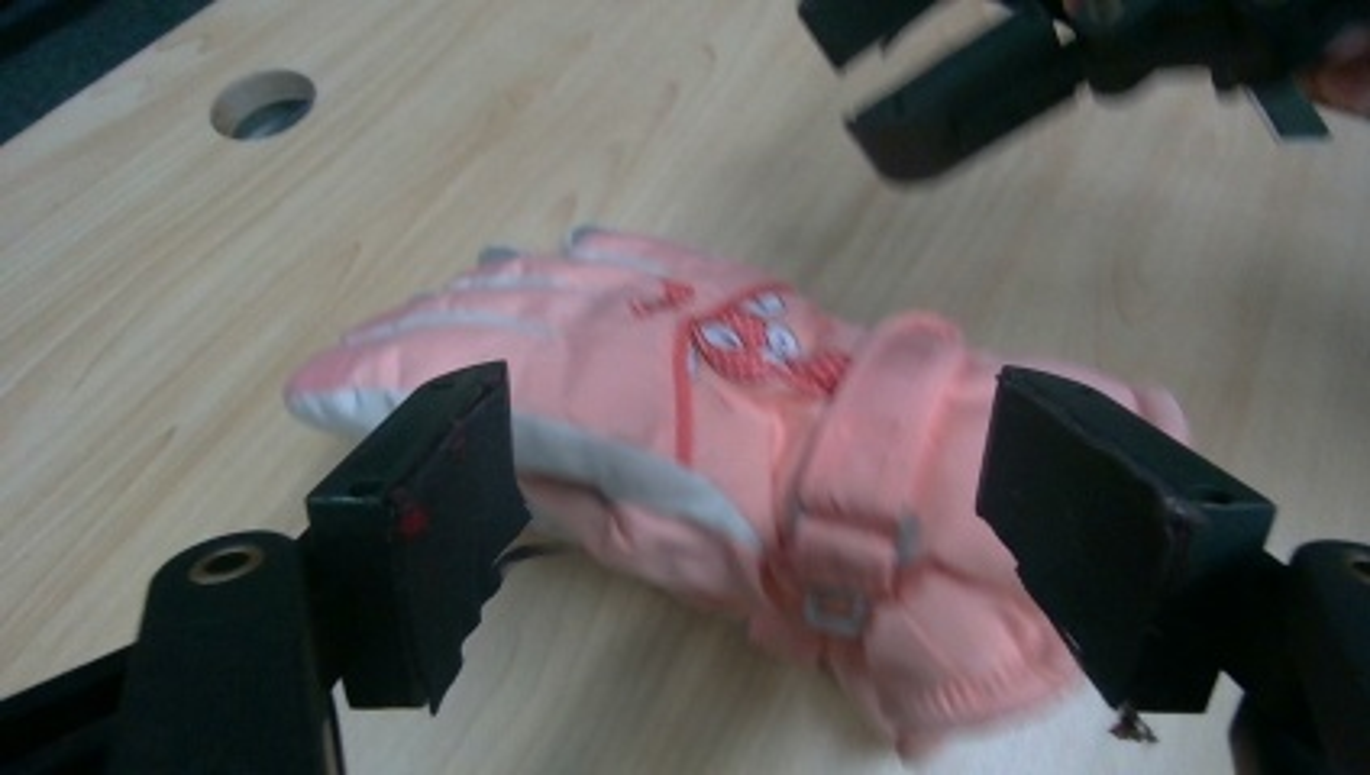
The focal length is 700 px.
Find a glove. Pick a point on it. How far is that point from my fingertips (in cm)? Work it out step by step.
Where the fingertips would meet: pixel (744, 434), depth: about 11.4 cm
Glove: pixel (748, 437), depth: about 15.6 cm
Ahead = object depth - fingertip depth = 15.6 - 11.4 = 4.2 cm
Right of the fingertips: about 0.4 cm
Down from the fingertips: about 0.4 cm
Distance = sqrt(ahead^2 + right^2 + down^2) = sqrt(4.2^2 + 0.4^2 + 0.4^2) = 4.2 cm
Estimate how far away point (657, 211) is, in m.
0.298
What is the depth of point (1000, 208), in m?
0.297
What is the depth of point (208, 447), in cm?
25.0
